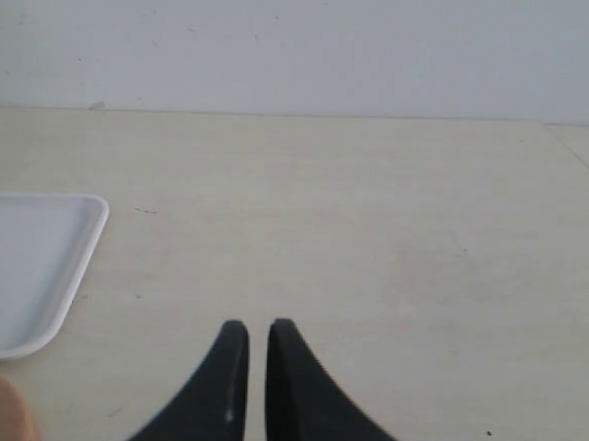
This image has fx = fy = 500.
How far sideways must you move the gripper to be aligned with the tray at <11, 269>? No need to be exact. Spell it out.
left by twenty centimetres
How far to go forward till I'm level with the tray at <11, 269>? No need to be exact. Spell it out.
twenty-six centimetres
